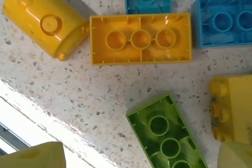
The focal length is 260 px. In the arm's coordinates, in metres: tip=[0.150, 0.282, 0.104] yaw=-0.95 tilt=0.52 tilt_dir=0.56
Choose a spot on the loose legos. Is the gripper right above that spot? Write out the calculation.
Loose legos: pixel (140, 38)
Spot straight below the gripper: (136, 119)
Offset right in the picture ≈ 0.003 m
Offset up in the picture ≈ 0.052 m
Picture right, in the arm's axes = (cos(yaw), sin(yaw)) = (cos(-0.95), sin(-0.95)) = (0.582, -0.813)
Picture up, in the arm's axes = (-sin(yaw), cos(yaw)) = (0.813, 0.582)
Move = offset right * picture right + offset up * picture up = 0.003 * (0.582, -0.813) + 0.052 * (0.813, 0.582) = (0.044, 0.028) m
New position = tip + move = (0.150, 0.282) + (0.044, 0.028) = (0.194, 0.310) m
Length of the move = sqrt(0.044^2 + 0.028^2) = 0.052 m
Lined up (within 0.02 m)? 0.052 >= 0.02, so no
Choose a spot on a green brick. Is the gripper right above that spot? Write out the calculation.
Green brick: pixel (170, 147)
Spot straight below the gripper: (136, 119)
Offset right in the picture ≈ 0.022 m
Offset up in the picture ≈ -0.018 m
Picture right, in the arm's axes = (cos(yaw), sin(yaw)) = (cos(-0.95), sin(-0.95)) = (0.582, -0.813)
Picture up, in the arm's axes = (-sin(yaw), cos(yaw)) = (0.813, 0.582)
Move = offset right * picture right + offset up * picture up = 0.022 * (0.582, -0.813) + (-0.018) * (0.813, 0.582) = (-0.002, -0.028) m
New position = tip + move = (0.150, 0.282) + (-0.002, -0.028) = (0.148, 0.254) m
Length of the move = sqrt((-0.002)^2 + (-0.028)^2) = 0.028 m
Lined up (within 0.02 m)? 0.028 >= 0.02, so no
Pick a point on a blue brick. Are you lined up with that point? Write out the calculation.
Blue brick: pixel (246, 20)
Spot straight below the gripper: (136, 119)
Offset right in the picture ≈ 0.073 m
Offset up in the picture ≈ 0.064 m
Picture right, in the arm's axes = (cos(yaw), sin(yaw)) = (cos(-0.95), sin(-0.95)) = (0.582, -0.813)
Picture up, in the arm's axes = (-sin(yaw), cos(yaw)) = (0.813, 0.582)
Move = offset right * picture right + offset up * picture up = 0.073 * (0.582, -0.813) + 0.064 * (0.813, 0.582) = (0.095, -0.022) m
New position = tip + move = (0.150, 0.282) + (0.095, -0.022) = (0.245, 0.260) m
Length of the move = sqrt(0.095^2 + (-0.022)^2) = 0.098 m
Lined up (within 0.02 m)? 0.098 >= 0.02, so no
